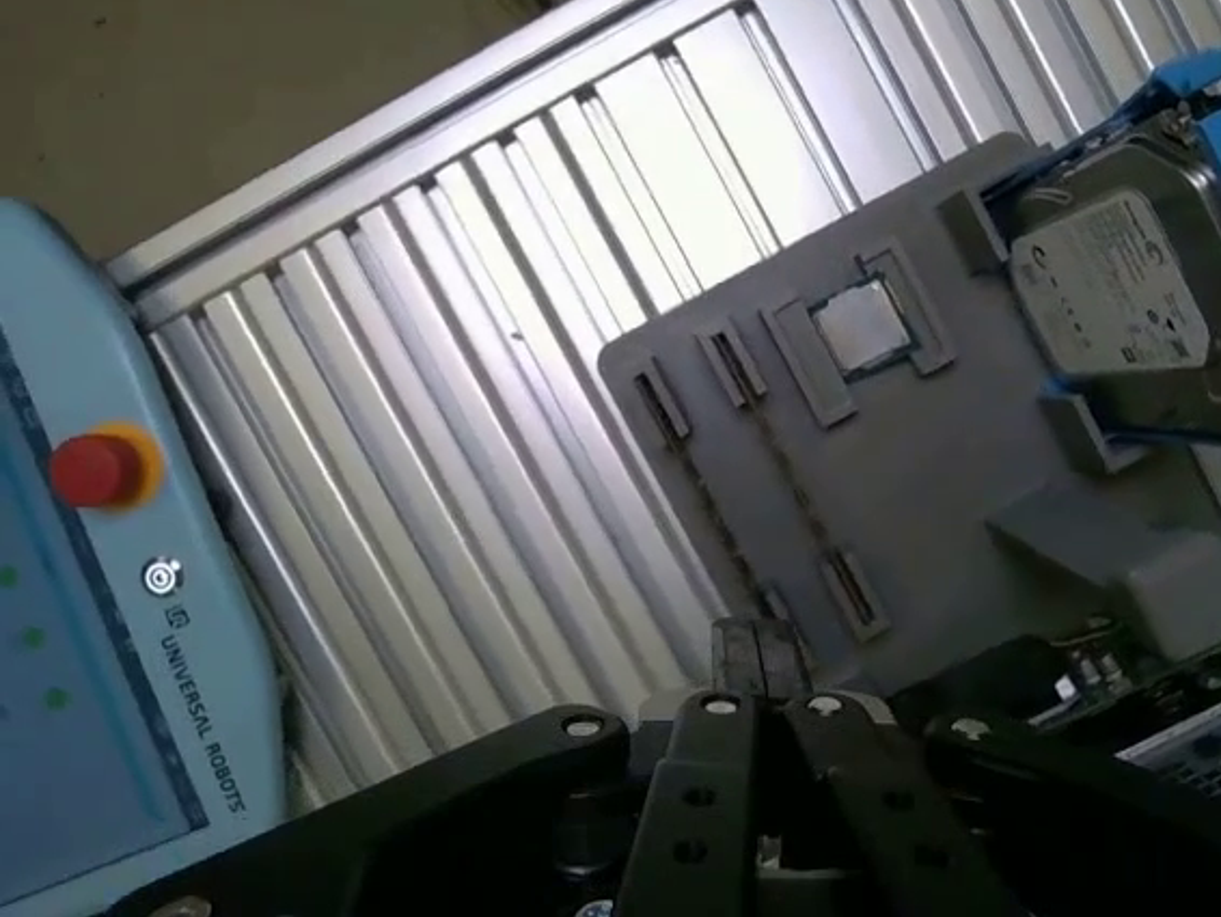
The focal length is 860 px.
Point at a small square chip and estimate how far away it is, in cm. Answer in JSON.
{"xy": [872, 326], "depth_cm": 35.5}
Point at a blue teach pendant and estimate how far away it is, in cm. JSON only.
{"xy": [100, 644], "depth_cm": 35.5}
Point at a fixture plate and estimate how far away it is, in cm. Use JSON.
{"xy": [907, 493], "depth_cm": 36.7}
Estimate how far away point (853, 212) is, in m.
0.363
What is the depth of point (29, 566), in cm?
35.4
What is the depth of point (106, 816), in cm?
35.9
